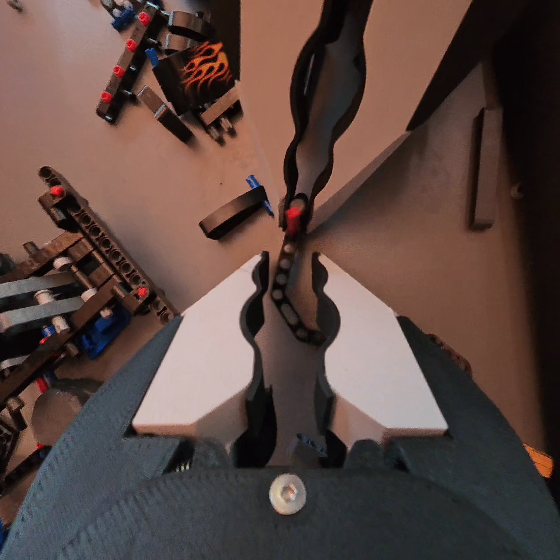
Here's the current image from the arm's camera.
(1) the depth at the short black beam near <233, 212> (cm)? A rough figure will do.
Solution: Around 15 centimeters
(2) the depth at the bent black perforated beam near <287, 295> (cm)? A rough figure will do.
Solution: Around 16 centimeters
(3) the depth at the spot at pixel <452, 77> (cm)? A rough figure will do.
Solution: Around 9 centimeters
(4) the depth at the straight black beam near <125, 65> (cm)? A rough figure will do.
Solution: Around 18 centimeters
(5) the depth at the spot at pixel <326, 252> (cm)? A rough figure will do.
Solution: Around 16 centimeters
